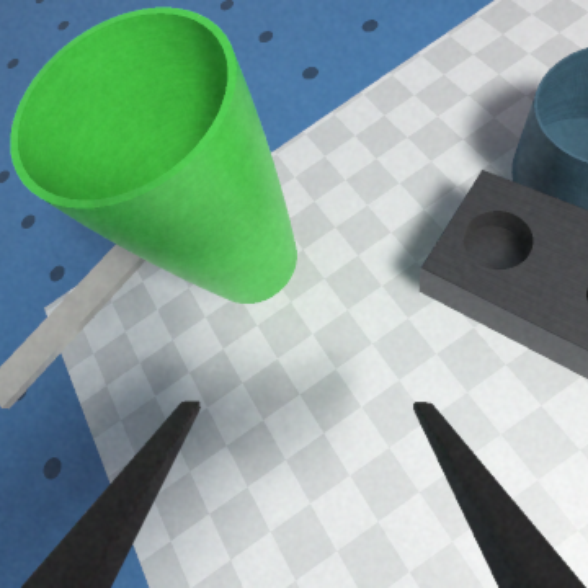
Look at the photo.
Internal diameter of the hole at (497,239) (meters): 0.032 m
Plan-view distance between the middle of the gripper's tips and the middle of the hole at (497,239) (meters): 0.117 m
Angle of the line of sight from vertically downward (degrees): 25°
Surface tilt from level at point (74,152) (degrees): 86°
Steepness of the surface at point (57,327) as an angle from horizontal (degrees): 0°
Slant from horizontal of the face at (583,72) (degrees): 90°
